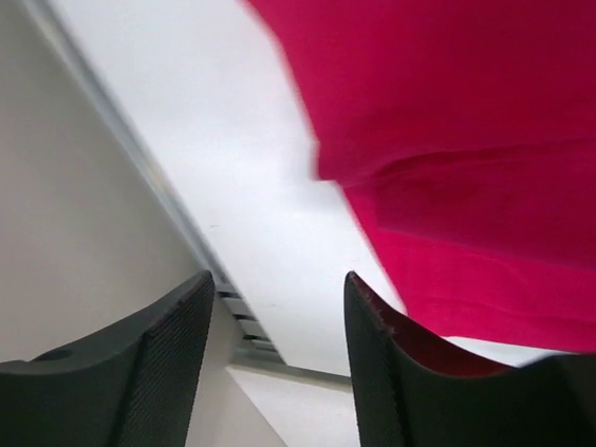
Query: distance from camera to the spot at (508, 261)? Use a full sentence.
Result: The camera sees the spot at (508, 261) at a depth of 174 mm.
Query: depth from camera for the spot at (188, 246)
Use a full sentence.
Result: The spot at (188, 246) appears at a camera distance of 320 mm.
Query: Find the distance between the spot at (508, 261) and the spot at (352, 116). Use a full sentence.
Result: Measured in 3D, the distance from the spot at (508, 261) to the spot at (352, 116) is 90 mm.
Query: Now find how far the spot at (331, 382) is from the spot at (192, 64). Use a full sentence.
Result: The straight-line distance between the spot at (192, 64) and the spot at (331, 382) is 253 mm.
Query: Depth reading at the spot at (192, 64)? Use a full sentence.
Result: The distance between the lens and the spot at (192, 64) is 183 mm.
Query: I'm trying to figure out if the spot at (352, 116) or the spot at (305, 136) is closer to the camera. Which? Use a full sentence.
Result: For the spot at (352, 116) versus the spot at (305, 136), closer to the camera is the spot at (352, 116).
Query: Estimate how far the spot at (188, 246) lies from the spot at (578, 99) in the physical scene. Use a full sentence.
Result: Measured in 3D, the distance from the spot at (578, 99) to the spot at (188, 246) is 264 mm.
